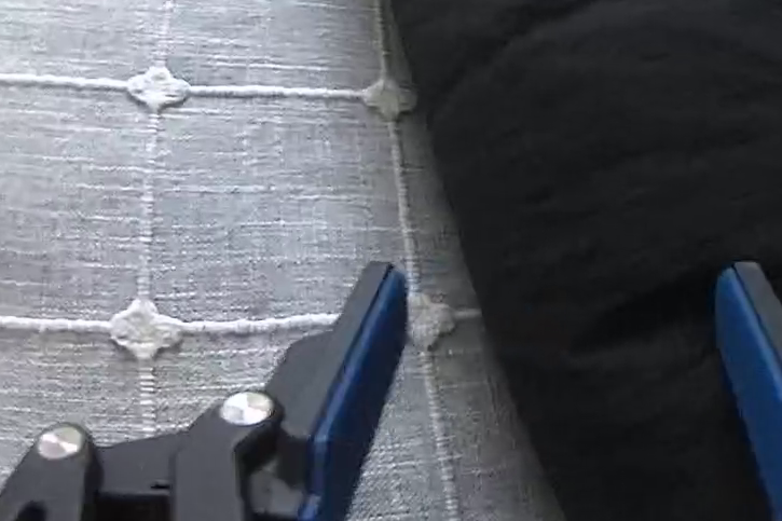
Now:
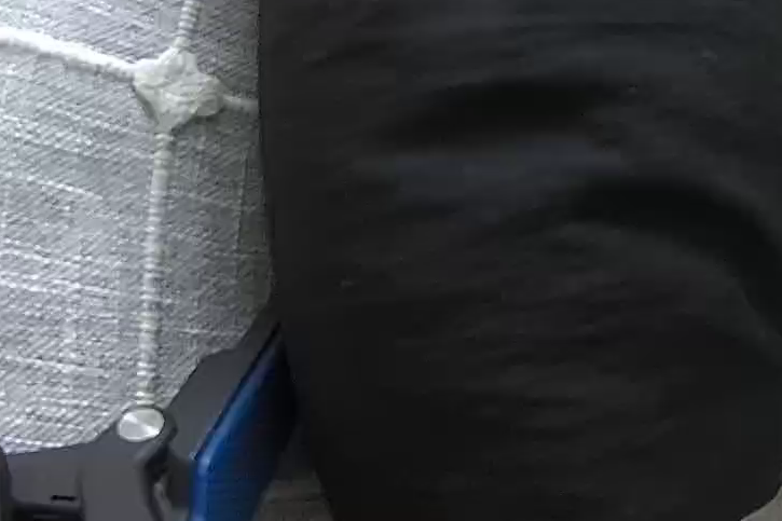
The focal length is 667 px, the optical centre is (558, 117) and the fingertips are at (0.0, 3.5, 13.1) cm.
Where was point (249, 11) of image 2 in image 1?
[450, 250]
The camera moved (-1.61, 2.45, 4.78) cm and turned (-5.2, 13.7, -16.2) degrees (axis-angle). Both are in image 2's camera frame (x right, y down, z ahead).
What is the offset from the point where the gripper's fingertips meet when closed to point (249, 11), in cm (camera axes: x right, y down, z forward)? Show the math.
Same point in image 1: (450, 250)
Lens distortion: too large to triangulate
Estimated depth ≈ 11.5 cm
Right of the camera ≈ -5.8 cm
Down from the camera ≈ -2.0 cm
From the fingertips = (right, down, depth) - fingertips = (-5.8, -2.0, 11.5) - (0.0, 3.5, 13.1) = (-5.8, -5.5, -1.6) cm
Would the fingertips close on that exact spot? no
